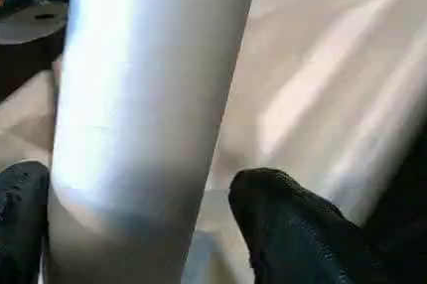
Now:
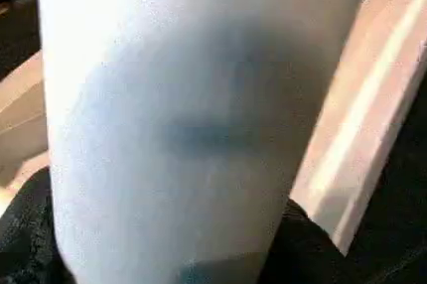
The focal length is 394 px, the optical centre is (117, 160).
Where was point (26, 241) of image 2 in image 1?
on the gripper
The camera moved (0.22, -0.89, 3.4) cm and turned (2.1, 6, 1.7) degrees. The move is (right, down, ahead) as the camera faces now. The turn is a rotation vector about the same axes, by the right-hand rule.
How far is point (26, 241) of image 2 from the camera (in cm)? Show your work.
Match in image 1: it moves with the camera, so can't triangulate
Depth ≈ 6.5 cm
